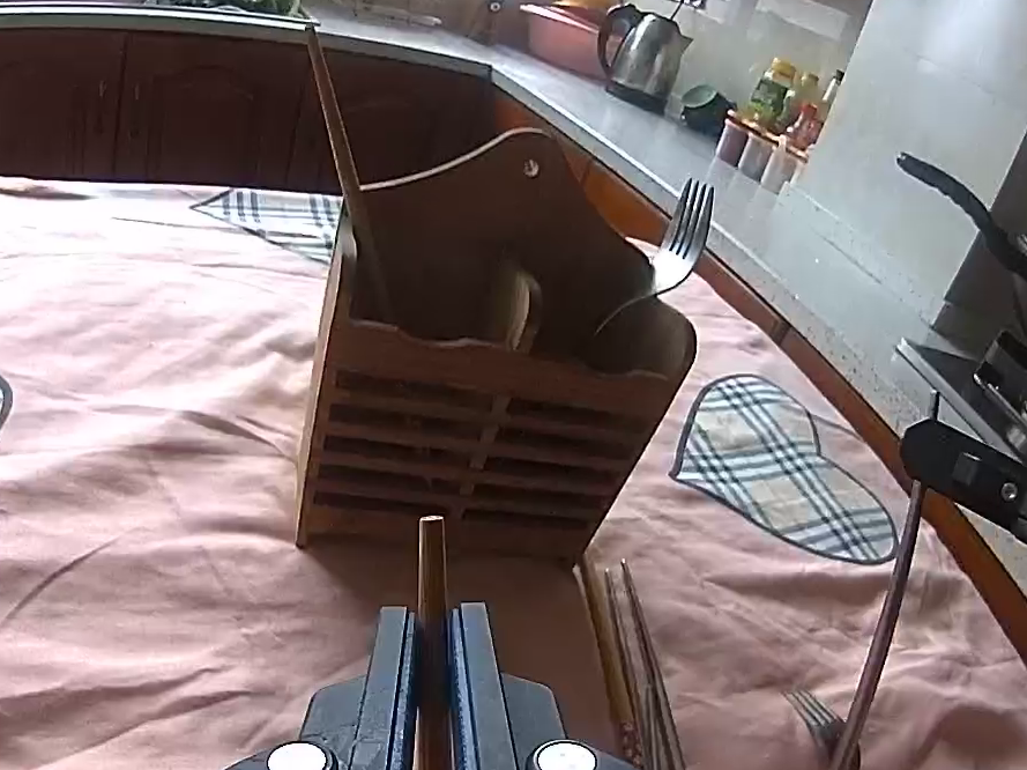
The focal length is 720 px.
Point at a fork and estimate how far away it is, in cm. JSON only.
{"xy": [686, 235], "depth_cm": 29.3}
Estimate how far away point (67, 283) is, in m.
0.421
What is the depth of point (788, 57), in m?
1.200
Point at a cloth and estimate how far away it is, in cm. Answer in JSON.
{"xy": [147, 631], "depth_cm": 25.7}
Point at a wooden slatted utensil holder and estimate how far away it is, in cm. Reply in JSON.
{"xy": [455, 407], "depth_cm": 27.7}
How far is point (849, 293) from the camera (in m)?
0.734
